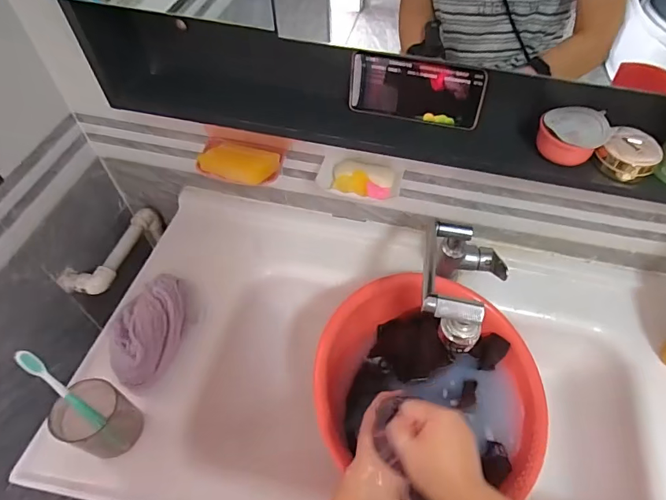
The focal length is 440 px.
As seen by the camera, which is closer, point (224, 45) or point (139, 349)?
point (139, 349)

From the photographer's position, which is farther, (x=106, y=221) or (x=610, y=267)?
(x=106, y=221)

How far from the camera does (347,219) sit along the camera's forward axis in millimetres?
828

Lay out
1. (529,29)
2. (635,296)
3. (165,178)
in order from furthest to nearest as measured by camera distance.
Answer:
(165,178) > (529,29) > (635,296)

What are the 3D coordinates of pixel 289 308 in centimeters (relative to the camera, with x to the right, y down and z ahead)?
(-7.8, 10.7, 82.3)

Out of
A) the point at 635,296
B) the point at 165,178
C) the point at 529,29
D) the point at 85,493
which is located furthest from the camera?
the point at 165,178

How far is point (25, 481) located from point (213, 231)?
0.449 m

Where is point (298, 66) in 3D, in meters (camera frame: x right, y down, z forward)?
(-0.064, -0.351, 0.841)

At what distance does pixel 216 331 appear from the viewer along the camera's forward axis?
739 mm

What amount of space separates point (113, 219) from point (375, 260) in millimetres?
588

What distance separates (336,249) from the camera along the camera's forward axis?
2.677ft

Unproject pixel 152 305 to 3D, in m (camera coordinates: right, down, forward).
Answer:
(-0.269, 0.083, 0.697)

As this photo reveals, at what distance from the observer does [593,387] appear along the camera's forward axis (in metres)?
0.689

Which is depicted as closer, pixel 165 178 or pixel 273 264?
pixel 273 264

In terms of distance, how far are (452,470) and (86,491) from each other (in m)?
0.515

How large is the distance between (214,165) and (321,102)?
0.282 m

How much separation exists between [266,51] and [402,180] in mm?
357

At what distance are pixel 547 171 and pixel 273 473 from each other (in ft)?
2.003

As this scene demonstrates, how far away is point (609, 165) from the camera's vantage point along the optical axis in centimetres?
49.7

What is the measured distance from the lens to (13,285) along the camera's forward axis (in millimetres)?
797

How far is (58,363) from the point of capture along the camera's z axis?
925 millimetres

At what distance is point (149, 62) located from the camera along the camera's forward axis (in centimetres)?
66.3

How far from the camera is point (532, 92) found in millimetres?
539
